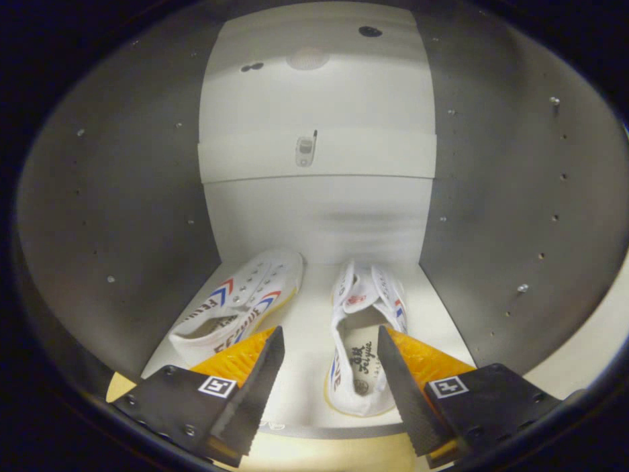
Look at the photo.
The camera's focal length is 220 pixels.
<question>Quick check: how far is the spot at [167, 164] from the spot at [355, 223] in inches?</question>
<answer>That's roughly 11.3 inches.</answer>
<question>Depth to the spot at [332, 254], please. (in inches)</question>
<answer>13.9 inches or so.</answer>
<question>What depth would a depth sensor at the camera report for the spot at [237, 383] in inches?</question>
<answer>Looks like 2.8 inches.</answer>
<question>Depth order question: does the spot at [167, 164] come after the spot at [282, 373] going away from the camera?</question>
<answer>yes</answer>
